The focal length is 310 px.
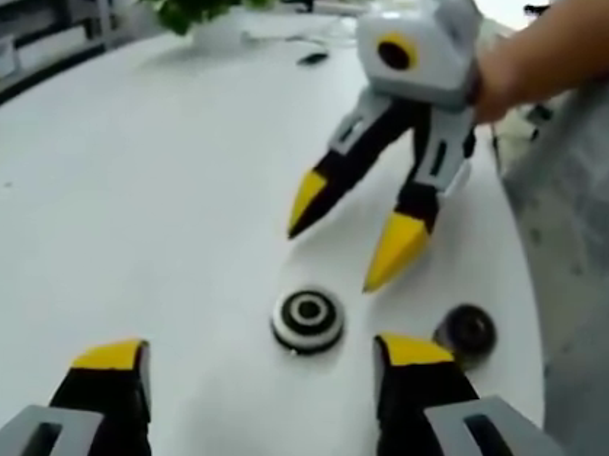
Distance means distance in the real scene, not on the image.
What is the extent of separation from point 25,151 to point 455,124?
0.55 metres

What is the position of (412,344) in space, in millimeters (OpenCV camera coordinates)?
(40, 42, 101)

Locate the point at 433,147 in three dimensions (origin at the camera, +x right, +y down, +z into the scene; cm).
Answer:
(8.4, -4.9, 18.1)

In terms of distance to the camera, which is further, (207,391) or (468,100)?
(468,100)

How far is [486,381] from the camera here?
0.15m

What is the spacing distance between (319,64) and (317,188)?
1.651ft

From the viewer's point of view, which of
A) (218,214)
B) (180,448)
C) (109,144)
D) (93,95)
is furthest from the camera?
(93,95)

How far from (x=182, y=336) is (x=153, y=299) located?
3.6 centimetres

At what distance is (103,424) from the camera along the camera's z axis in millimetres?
55

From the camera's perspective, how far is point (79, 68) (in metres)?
0.71

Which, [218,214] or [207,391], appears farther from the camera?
[218,214]

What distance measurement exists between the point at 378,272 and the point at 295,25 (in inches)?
47.80

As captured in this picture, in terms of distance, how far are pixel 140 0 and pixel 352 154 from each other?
705mm

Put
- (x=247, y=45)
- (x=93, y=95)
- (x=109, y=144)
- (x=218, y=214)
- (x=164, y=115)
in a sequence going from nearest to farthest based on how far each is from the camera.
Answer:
(x=218, y=214) < (x=109, y=144) < (x=164, y=115) < (x=93, y=95) < (x=247, y=45)

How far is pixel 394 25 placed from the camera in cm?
14.8

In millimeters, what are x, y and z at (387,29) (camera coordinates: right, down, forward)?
(54, -114, 151)

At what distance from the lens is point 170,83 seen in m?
0.51

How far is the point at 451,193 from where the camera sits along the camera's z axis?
171 millimetres

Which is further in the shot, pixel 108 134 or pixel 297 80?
pixel 297 80

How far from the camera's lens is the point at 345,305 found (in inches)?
7.73

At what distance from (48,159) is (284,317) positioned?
0.39 metres

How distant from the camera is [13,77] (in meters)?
1.11

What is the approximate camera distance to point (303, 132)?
36.1 centimetres
